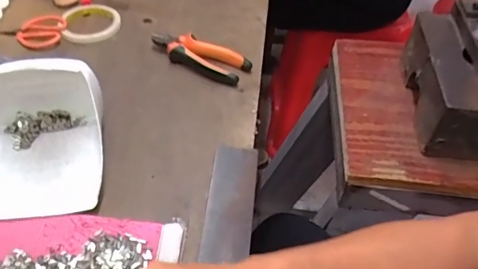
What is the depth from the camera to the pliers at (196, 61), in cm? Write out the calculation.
Edge pixels: (154, 34), (247, 73)
Physical span parallel to the image plane: about 14.5 cm
Span in the image = sqrt((247 - 154)^2 + (73 - 34)^2) = 101 px
Focal length: about 450 px
Distance from the camera = focal length * physical span / span in the image = 450 * 14.5 / 101 = 64.6 cm
